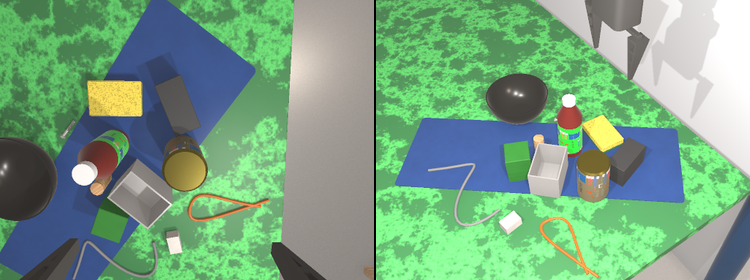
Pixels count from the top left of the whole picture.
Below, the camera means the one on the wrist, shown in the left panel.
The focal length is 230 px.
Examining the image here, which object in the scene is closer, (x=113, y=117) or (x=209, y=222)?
(x=113, y=117)

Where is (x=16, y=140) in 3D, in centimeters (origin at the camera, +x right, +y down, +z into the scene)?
(-29.9, 0.1, 37.2)

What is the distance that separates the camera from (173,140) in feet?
1.41

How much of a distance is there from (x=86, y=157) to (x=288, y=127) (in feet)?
4.24

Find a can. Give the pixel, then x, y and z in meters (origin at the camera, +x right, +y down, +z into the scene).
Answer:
[183, 164], at (-0.006, 0.039, 0.362)

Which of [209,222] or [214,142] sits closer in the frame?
[214,142]

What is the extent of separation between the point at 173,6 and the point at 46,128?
340mm

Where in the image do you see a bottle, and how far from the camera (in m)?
[101,156], 0.317 m

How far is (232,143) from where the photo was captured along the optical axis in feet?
1.56

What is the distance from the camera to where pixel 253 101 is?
1.507 feet

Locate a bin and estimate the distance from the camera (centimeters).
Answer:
[142, 196], 48.5 centimeters

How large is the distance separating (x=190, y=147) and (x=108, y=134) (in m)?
0.15

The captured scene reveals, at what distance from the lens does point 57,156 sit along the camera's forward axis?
0.46m

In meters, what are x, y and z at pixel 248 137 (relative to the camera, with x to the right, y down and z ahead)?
(0.122, -0.005, 0.475)

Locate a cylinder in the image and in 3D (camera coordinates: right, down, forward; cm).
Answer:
(100, 185), at (-16.3, 8.7, 41.2)

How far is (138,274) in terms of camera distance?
0.53 meters

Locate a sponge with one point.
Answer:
(115, 98)

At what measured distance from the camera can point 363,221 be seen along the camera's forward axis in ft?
5.07

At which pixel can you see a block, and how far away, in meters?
(177, 105), 0.388 meters

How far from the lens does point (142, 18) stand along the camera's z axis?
0.41 meters

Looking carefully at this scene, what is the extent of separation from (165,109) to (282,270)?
1.017 feet

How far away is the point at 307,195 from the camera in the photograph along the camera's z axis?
4.866 feet
